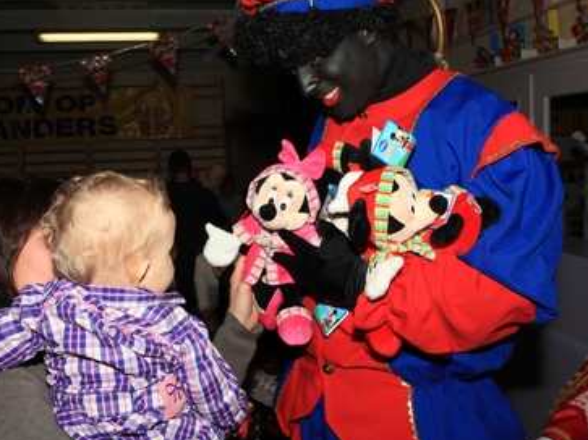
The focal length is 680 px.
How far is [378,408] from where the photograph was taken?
1446mm

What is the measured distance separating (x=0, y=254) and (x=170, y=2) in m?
6.79

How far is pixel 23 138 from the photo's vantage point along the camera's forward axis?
10756 millimetres

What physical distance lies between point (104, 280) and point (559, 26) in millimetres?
3712

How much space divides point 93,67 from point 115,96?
3.81 metres

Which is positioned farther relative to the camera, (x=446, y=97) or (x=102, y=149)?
(x=102, y=149)

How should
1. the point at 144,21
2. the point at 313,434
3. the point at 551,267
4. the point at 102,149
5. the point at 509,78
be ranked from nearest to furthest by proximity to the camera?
the point at 551,267 < the point at 313,434 < the point at 509,78 < the point at 144,21 < the point at 102,149

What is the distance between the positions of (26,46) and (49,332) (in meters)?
9.06

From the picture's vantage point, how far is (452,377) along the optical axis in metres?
1.47

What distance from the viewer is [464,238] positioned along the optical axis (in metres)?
1.25

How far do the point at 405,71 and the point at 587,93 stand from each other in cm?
296

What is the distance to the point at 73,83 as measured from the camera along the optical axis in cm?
1075

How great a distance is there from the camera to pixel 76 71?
10740mm

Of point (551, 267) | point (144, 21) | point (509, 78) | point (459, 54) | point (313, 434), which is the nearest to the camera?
point (551, 267)

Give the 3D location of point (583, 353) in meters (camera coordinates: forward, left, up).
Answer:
(3.26, -1.35, -0.62)

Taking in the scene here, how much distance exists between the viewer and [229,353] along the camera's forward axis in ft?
4.90

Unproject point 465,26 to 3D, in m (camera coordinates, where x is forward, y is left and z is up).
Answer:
(5.51, -1.38, 1.56)

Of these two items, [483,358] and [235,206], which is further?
[235,206]

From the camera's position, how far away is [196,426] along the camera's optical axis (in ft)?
4.24

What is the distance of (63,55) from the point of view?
33.4ft

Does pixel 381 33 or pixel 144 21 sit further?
pixel 144 21

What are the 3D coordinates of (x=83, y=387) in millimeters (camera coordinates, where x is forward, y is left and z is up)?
(1172, 361, -286)

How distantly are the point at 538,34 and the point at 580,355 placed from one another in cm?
199
